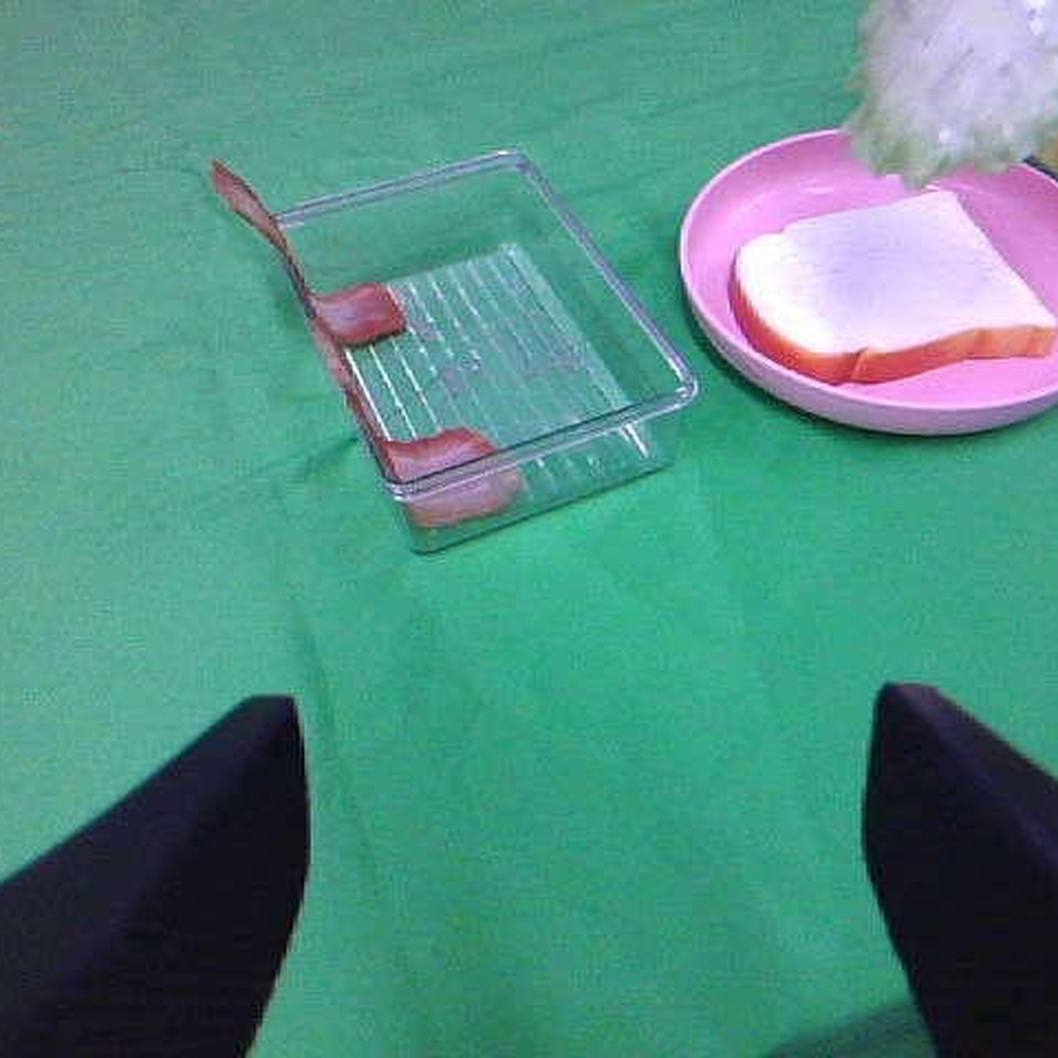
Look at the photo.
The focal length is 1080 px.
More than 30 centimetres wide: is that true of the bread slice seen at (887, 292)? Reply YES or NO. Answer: NO
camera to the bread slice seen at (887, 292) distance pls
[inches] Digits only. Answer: 20.0
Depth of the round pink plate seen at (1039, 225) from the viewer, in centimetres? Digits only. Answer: 55.5
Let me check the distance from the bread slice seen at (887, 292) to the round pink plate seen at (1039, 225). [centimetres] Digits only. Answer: 10.9
